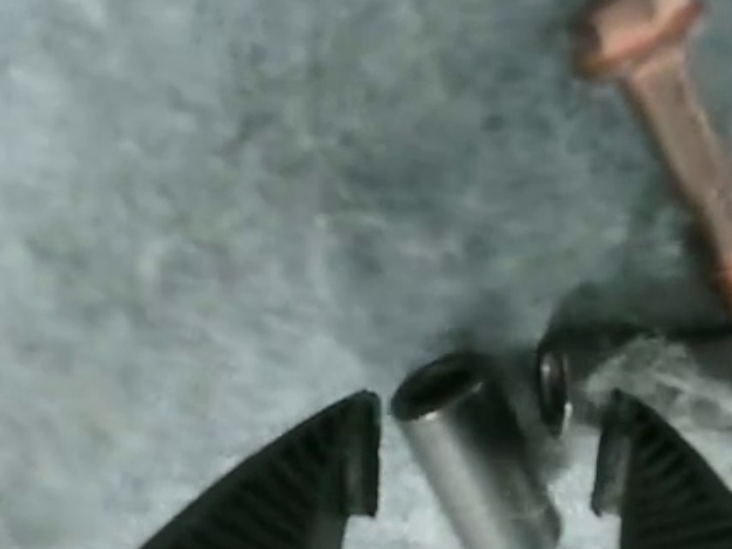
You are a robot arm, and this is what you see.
Query: In this image, is the loose sleeve near (474, 464) over 0.063 m away from the camera? Return a boolean.
Result: True
Query: Find the distance between the spot at pixel (38, 314) and the camera.
Result: About 0.116 m.
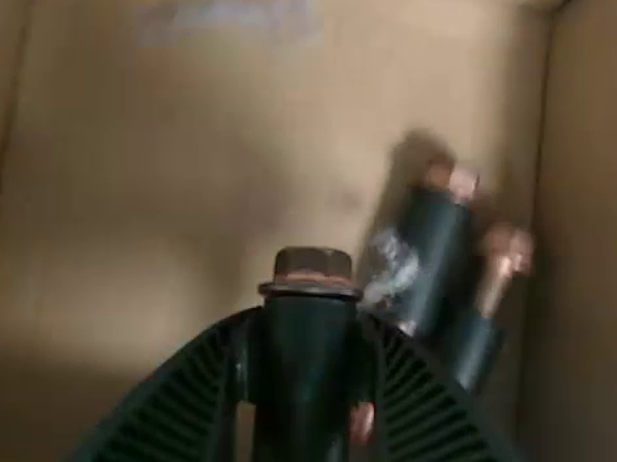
Query: In this image, is the spot at pixel (581, 12) over 0.3 m away from the camera? Return a boolean.
Result: False
Query: Find the distance between the box near (169, 162) and the camera.
Result: About 0.163 m.
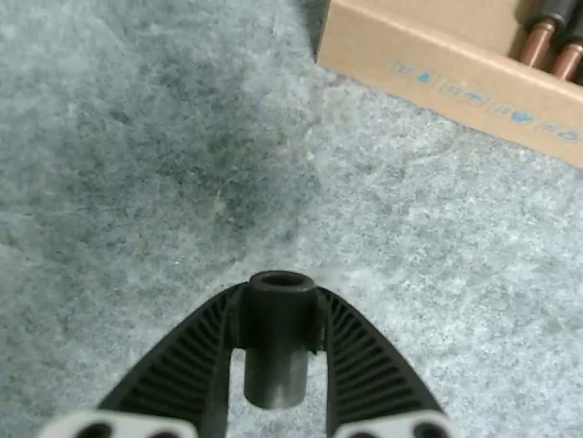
Query: In this image, is the box wall near (438, 78) over 0.24 m away from the camera? Return a boolean.
Result: False
Query: Find the distance between the black sleeve near (279, 338) and the camera.
Result: About 0.116 m.
